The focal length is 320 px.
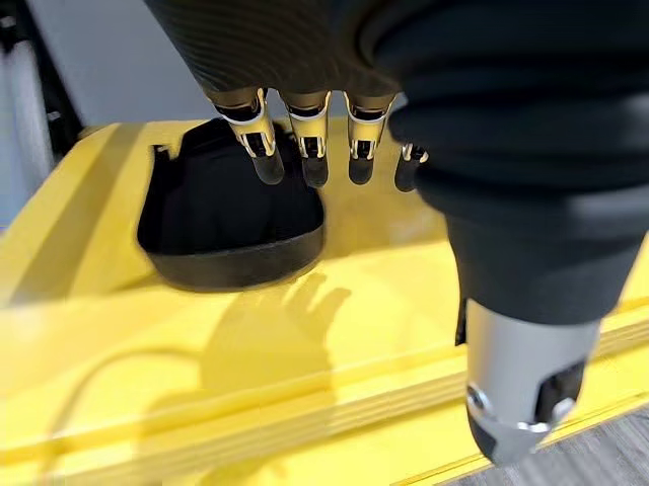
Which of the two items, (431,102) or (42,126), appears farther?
(42,126)

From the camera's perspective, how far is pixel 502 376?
0.225ft

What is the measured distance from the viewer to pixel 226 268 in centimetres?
21.6

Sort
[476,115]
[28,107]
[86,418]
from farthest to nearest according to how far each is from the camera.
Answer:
[28,107]
[86,418]
[476,115]

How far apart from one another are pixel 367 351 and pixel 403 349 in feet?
0.07

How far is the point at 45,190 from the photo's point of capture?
0.982ft

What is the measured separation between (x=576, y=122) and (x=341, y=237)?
0.24 meters

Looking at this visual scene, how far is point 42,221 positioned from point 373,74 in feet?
1.05

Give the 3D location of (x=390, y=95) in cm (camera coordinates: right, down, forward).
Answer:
(2.1, -5.8, 11.2)

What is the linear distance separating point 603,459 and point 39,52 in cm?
117.4

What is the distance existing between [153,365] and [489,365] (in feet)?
0.60

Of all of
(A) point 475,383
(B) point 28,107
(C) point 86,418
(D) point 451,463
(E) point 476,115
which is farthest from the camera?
(D) point 451,463

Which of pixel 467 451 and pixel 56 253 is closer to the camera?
pixel 56 253

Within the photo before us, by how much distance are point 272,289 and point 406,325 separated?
0.10 meters

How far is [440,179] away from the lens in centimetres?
6.1

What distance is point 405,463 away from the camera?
1.520 ft

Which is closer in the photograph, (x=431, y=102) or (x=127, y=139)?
(x=431, y=102)

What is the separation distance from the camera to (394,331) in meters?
0.21

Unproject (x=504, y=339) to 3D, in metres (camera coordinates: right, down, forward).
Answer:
(0.035, 0.016, 0.065)

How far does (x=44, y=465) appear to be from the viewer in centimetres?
15.1

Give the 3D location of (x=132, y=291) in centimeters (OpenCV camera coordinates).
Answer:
(-14.0, 2.1, 22.4)

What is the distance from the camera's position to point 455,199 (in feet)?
0.19

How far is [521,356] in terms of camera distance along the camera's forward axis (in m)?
0.07
